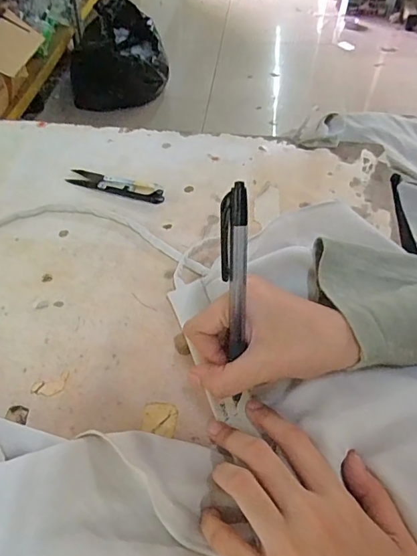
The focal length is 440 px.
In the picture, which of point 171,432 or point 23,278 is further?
point 23,278

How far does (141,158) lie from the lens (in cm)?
46.2

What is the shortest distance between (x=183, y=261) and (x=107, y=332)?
0.089m

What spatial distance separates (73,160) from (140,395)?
276mm

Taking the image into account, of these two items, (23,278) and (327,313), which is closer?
(327,313)

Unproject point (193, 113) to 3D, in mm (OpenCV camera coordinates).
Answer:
(-77, -748, 2068)

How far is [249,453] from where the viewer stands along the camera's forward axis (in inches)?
9.33

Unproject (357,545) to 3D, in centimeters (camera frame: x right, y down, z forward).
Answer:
(7.1, 12.7, 20.4)

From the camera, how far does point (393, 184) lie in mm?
449

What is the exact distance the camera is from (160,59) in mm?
1903

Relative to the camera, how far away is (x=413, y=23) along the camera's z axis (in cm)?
239.8

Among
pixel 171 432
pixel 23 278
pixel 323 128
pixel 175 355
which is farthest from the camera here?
pixel 323 128

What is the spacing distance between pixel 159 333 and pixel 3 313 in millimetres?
126

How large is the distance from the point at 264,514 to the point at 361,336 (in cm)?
12.3

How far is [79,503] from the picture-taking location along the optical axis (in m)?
0.223

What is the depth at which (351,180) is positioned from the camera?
17.69 inches

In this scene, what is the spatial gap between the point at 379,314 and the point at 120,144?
0.326 meters

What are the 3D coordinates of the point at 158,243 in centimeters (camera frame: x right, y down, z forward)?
(-4.5, -3.0, 38.3)

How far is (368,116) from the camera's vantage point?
692 mm

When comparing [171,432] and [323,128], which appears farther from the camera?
[323,128]

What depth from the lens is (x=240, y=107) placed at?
210.5 centimetres

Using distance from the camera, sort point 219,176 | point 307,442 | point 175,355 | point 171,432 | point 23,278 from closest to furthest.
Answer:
point 307,442
point 171,432
point 175,355
point 23,278
point 219,176

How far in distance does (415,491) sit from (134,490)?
162mm
